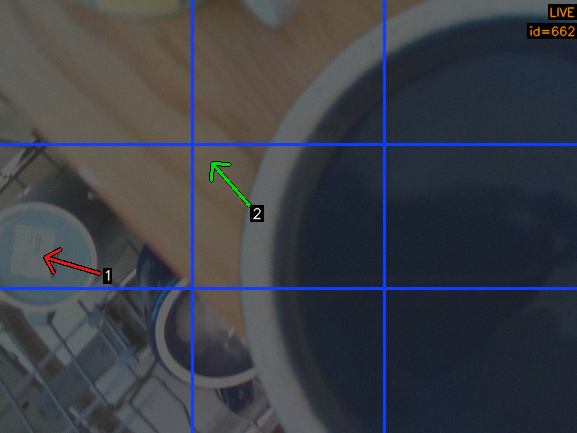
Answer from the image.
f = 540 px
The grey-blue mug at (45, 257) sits 37.4 cm from the camera.
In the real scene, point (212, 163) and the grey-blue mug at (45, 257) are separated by 24.9 cm, point to point.
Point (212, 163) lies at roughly 17.6 cm from the camera.
